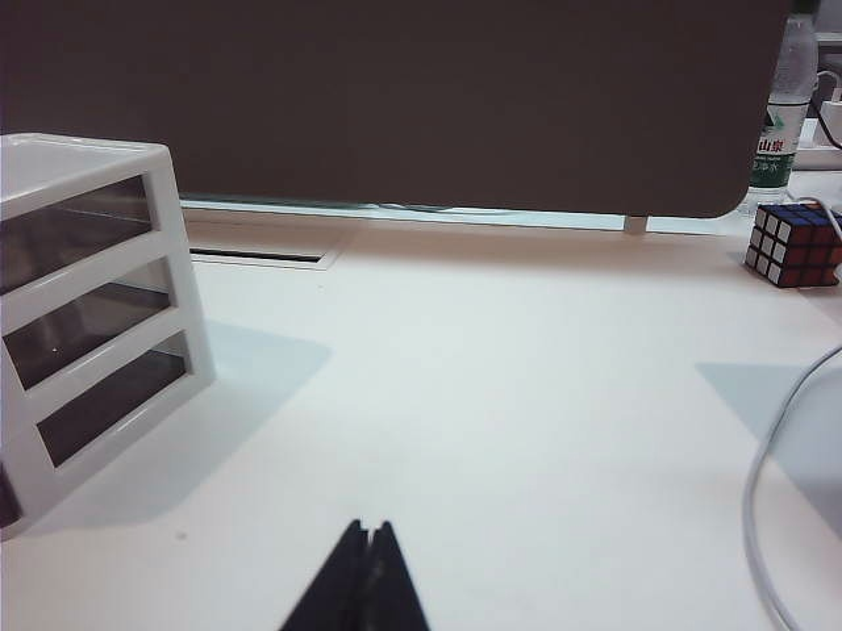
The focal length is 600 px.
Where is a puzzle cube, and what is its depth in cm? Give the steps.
Location: (792, 243)
Endpoints: (793, 203), (793, 287)
Apparent size = 287 − 203 = 84 px
Physical size ≈ 7.6 cm
Depth = focal length × physical size / apparent size = 600 × 7.6 / 84 = 54.3 cm
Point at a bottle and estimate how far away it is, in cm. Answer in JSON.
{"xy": [783, 112], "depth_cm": 68.5}
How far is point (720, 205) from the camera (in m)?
0.617
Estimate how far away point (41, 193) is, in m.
0.280
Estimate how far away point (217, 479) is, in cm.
33.3
